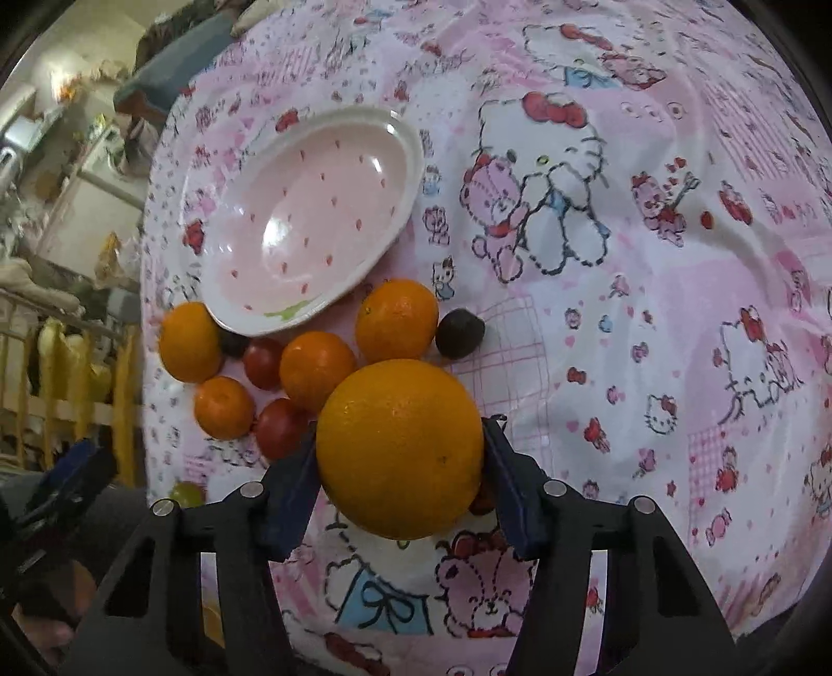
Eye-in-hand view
**Would you say the dark little fruit at pixel (460, 332) or the big orange at pixel (189, 336) is farther from the camera? Reply in plain English.**
In terms of distance to the camera, between the dark little fruit at pixel (460, 332) and the big orange at pixel (189, 336) the larger belongs to the big orange.

**Would you say the large orange at pixel (400, 430) or the pink plate is farther from the camera? Reply in plain English.**
In terms of distance to the camera, between the large orange at pixel (400, 430) and the pink plate the larger belongs to the pink plate.

**Find the true width of the dark little fruit at pixel (460, 332). Measure in centimetres. Reply in plain English.**
The physical width of the dark little fruit at pixel (460, 332) comes out to 2.1 cm.

